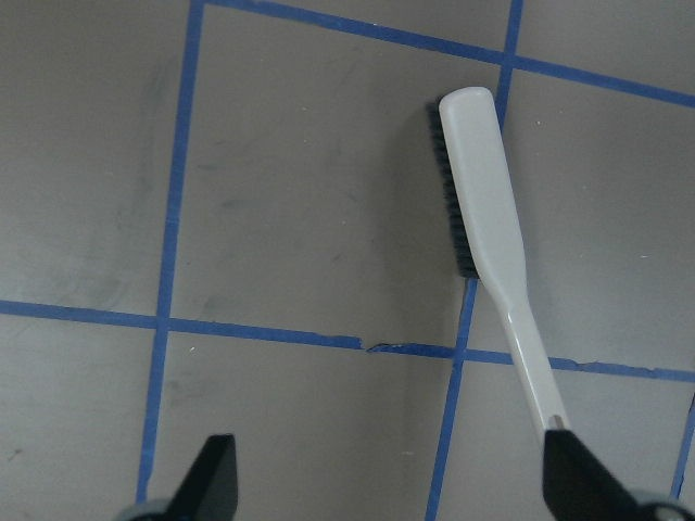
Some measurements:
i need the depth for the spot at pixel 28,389 36.8 cm or so.
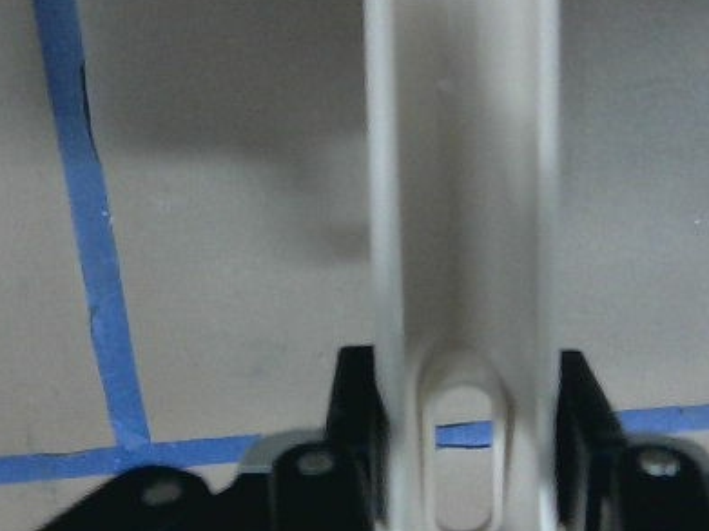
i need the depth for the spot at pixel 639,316 24.2 cm or so.
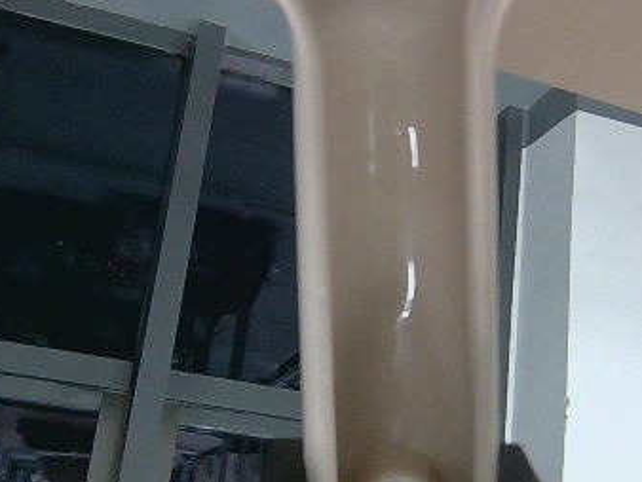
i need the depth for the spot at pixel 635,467 138.2 cm or so.
